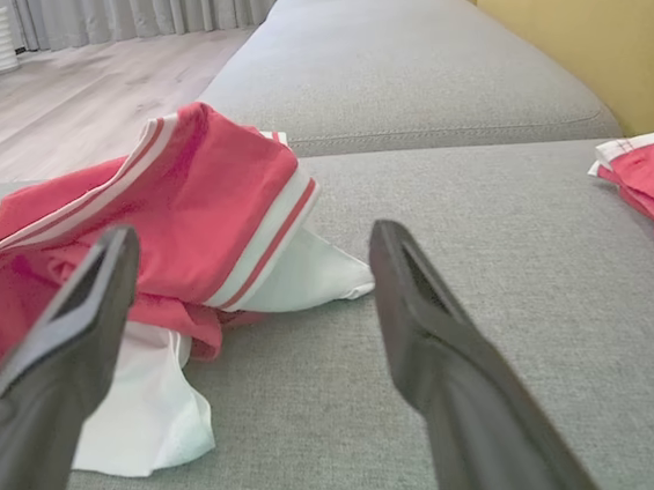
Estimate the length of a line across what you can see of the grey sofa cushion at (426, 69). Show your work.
Actual span ≈ 49.9 cm
Edge pixels: (211, 83), (553, 61)
Span in pixels = √((553 − 211)² + (83 − 61)²) = 343 px
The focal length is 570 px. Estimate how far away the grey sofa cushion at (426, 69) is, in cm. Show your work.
Distance = focal length × actual span / span in pixels = 570 × 49.9 / 343 = 82.9 cm
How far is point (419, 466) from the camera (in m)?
0.211
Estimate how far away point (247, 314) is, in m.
0.287
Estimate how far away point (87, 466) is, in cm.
22.9
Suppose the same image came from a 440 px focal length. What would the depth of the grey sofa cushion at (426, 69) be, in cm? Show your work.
Distance = focal length × actual span / span in pixels = 440 × 49.9 / 343 = 64.0 cm
